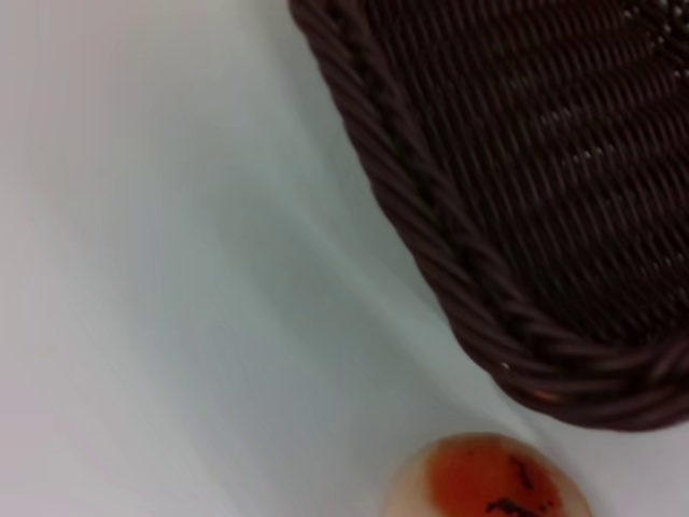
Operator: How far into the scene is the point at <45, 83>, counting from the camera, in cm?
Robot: 27.7 cm
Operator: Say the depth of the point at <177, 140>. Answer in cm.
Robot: 26.7 cm
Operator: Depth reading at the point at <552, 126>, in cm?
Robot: 26.9 cm
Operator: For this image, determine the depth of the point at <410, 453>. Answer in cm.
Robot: 21.6 cm
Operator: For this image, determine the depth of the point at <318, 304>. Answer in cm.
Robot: 23.8 cm
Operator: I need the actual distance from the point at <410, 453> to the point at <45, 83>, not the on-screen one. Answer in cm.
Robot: 21.2 cm
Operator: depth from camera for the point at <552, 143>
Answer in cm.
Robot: 26.5 cm
